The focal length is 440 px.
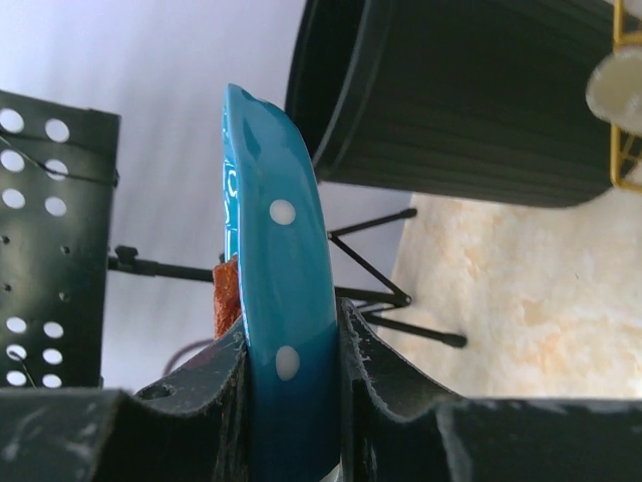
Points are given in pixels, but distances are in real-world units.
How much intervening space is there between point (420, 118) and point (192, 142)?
0.466 metres

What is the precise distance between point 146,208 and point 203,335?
0.785 feet

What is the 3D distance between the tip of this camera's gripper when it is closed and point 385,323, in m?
0.432

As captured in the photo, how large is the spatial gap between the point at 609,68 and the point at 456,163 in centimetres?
16.1

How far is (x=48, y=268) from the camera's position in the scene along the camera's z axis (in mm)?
502

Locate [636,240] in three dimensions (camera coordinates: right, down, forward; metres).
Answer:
(0.259, 0.000, 0.356)

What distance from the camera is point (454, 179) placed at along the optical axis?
1.186 ft

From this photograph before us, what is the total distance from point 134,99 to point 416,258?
493 mm

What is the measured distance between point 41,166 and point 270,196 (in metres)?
0.442

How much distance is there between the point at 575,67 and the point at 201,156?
1.713ft

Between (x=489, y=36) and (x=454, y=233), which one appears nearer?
(x=489, y=36)

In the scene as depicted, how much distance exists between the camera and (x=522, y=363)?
45.1cm

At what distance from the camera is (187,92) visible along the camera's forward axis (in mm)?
658

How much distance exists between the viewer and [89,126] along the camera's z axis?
0.442 m

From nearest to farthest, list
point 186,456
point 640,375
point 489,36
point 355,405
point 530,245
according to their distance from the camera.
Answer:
point 186,456 → point 355,405 → point 489,36 → point 640,375 → point 530,245

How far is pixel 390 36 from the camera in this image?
0.895ft

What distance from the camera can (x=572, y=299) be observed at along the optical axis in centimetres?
40.5

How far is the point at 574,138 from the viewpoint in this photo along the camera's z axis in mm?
340

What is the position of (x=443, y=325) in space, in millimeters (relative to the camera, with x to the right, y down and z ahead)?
(167, 116, 591)

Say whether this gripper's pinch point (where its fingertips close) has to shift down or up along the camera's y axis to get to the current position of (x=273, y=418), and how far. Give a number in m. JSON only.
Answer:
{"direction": "down", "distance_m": 0.019}

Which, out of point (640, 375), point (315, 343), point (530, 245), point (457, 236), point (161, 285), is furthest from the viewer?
point (161, 285)

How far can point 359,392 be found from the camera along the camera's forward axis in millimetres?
75

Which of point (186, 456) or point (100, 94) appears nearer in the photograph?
point (186, 456)

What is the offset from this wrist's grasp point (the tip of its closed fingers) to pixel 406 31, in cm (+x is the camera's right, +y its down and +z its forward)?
(6.0, -15.4, 12.7)

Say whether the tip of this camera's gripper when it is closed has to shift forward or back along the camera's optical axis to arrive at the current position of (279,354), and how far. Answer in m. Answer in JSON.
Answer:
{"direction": "back", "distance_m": 0.048}

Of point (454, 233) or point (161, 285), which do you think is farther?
point (161, 285)

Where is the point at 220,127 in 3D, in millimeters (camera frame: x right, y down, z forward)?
(-158, -178, 679)
